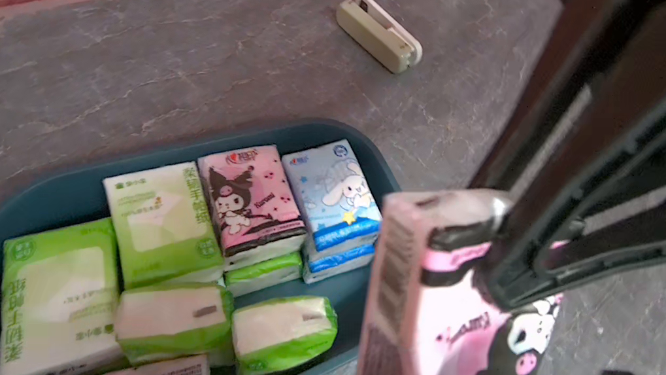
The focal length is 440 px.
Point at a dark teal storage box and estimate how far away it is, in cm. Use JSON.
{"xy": [66, 200], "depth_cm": 27.3}
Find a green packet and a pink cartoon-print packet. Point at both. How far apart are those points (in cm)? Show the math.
Green packet: pixel (288, 328), depth ≈ 23.7 cm
Pink cartoon-print packet: pixel (449, 353), depth ≈ 11.0 cm
Gap in the image plane ≈ 8.4 cm
Depth gap = 23.7 − 11.0 = 12.7 cm
Total distance = √(gap in the image plane² + depth gap²) = √(8.4² + 12.7²) = 15.2 cm
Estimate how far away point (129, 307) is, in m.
0.223
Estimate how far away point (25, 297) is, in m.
0.227
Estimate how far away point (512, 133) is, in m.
0.118
